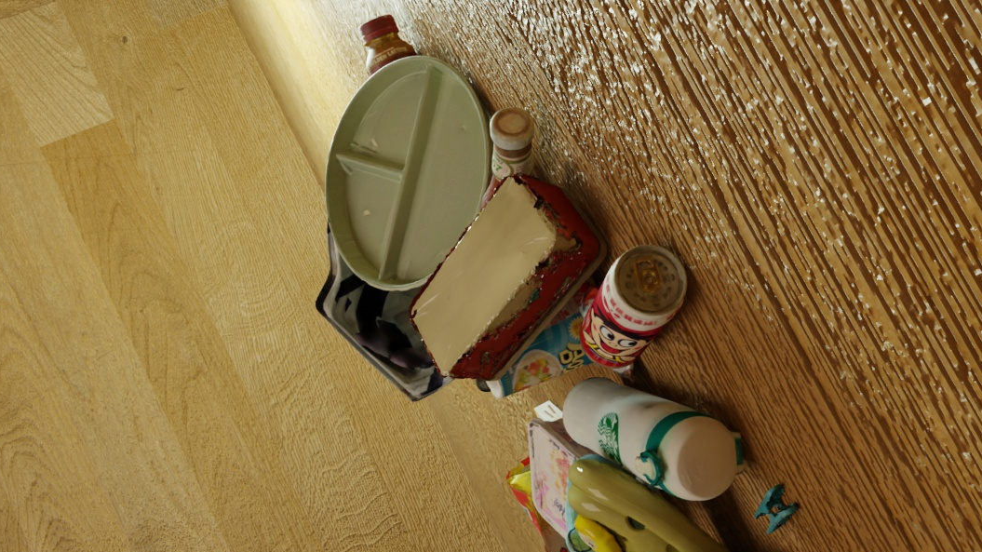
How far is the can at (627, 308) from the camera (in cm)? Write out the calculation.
Edge pixels: (669, 250), (595, 362)
True span across the view ≈ 9.6 cm
Span in pixels = √((669 - 595)² + (362 - 250)²) = 134 px
Focal length ≈ 850 px
Depth = focal length × true span / span in pixels = 850 × 9.6 / 134 = 60.9 cm
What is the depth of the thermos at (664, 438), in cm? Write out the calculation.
Edge pixels: (564, 401), (738, 473)
True span across the view ≈ 15.1 cm
Span in pixels = √((738 - 564)² + (473 - 401)²) = 188 px
Depth = focal length × true span / span in pixels = 850 × 15.1 / 188 = 68.3 cm
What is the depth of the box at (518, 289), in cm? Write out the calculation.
Edge pixels: (570, 201), (432, 359)
True span across the view ≈ 17.0 cm
Span in pixels = √((570 - 432)² + (359 - 201)²) = 210 px
Depth = focal length × true span / span in pixels = 850 × 17.0 / 210 = 68.8 cm
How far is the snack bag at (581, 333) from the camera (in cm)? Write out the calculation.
Edge pixels: (582, 293), (625, 380)
True span across the view ≈ 8.3 cm
Span in pixels = √((625 - 582)² + (380 - 293)²) = 97 px
Depth = focal length × true span / span in pixels = 850 × 8.3 / 97 = 72.7 cm
